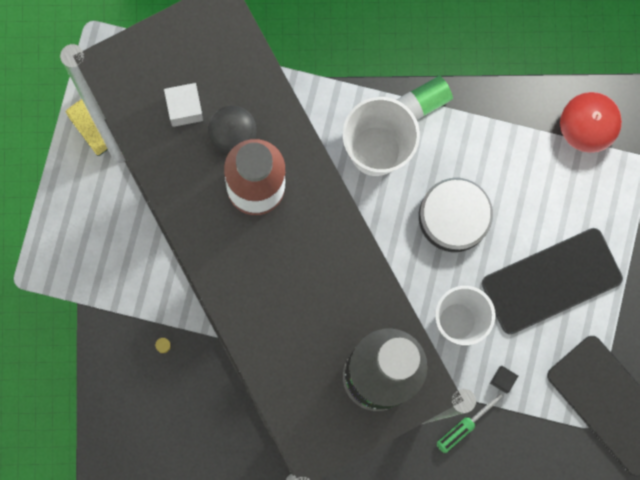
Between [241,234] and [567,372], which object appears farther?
[567,372]

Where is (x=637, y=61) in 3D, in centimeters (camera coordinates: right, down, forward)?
(52.3, -29.4, 245.6)

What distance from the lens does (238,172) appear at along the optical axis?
4.023ft

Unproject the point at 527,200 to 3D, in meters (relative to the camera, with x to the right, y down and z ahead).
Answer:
(0.247, -0.047, 1.777)

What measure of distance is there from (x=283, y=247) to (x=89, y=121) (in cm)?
50.3

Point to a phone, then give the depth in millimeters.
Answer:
(552, 280), 1755 millimeters

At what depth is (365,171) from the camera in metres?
1.73

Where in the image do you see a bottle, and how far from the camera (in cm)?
[255, 176], 121.0 cm

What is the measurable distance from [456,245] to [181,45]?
0.51 meters

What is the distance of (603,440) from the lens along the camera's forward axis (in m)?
1.73

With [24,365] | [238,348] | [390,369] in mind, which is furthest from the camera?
[24,365]

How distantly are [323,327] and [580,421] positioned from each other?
540 mm

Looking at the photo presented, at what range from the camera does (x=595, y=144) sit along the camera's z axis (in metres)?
1.74

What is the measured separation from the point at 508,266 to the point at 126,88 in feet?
1.97

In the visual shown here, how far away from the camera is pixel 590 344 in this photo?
1.75m

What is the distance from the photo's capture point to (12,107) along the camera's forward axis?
7.912ft

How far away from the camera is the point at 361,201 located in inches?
69.69

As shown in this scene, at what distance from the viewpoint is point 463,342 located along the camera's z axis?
1671mm

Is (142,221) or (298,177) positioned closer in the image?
(298,177)
